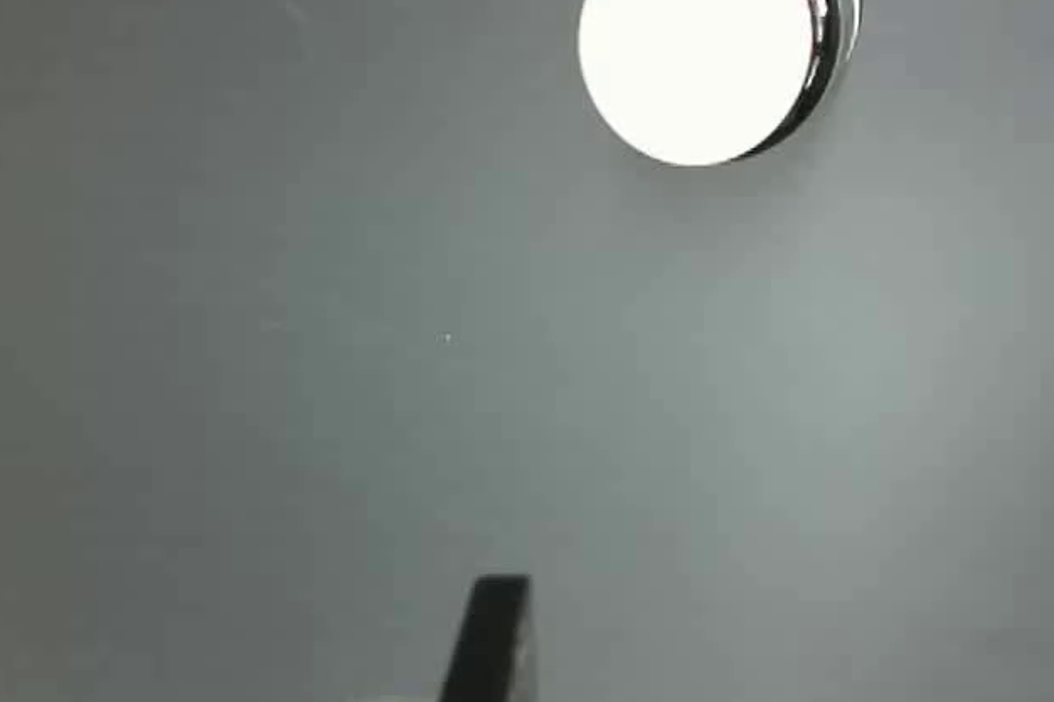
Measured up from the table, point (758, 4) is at 5 inches.
